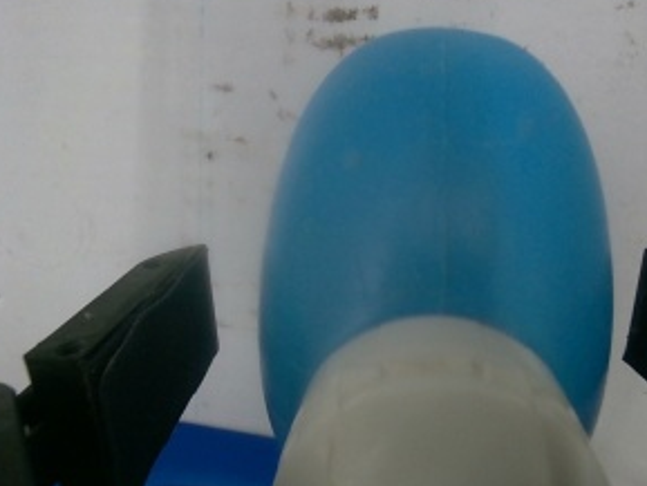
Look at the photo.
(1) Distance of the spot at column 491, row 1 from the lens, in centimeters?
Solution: Looks like 19.2 cm.
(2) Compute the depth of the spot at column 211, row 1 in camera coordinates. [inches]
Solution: 8.4 in.
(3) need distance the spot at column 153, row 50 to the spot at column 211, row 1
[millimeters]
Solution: Just about 35 mm.
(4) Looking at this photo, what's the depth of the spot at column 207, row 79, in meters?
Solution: Roughly 0.223 m.
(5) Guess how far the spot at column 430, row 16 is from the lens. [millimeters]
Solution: Roughly 198 mm.
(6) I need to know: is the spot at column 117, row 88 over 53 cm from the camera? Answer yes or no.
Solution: no
